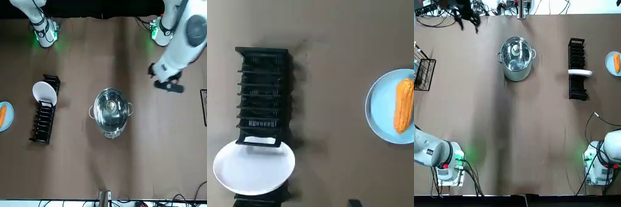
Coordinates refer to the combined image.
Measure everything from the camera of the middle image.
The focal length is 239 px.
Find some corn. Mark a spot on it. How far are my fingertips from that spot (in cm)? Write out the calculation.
Where the fingertips would meet: pixel (278, 201), depth ~ 15.6 cm
Corn: pixel (403, 104), depth ~ 56.0 cm
Ahead = object depth - fingertip depth = 56.0 - 15.6 = 40.4 cm
Right of the fingertips ~ 27.2 cm
Down from the fingertips ~ -8.7 cm
Straight-line distance = sqrt(ahead**2 + right**2 + down**2) = sqrt(40.4**2 + 27.2**2 + (-8.7)**2) = 49.5 cm
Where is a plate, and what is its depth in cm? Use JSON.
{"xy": [379, 120], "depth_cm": 60.6}
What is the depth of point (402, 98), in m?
0.559
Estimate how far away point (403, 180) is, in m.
0.623
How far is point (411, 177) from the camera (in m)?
0.621
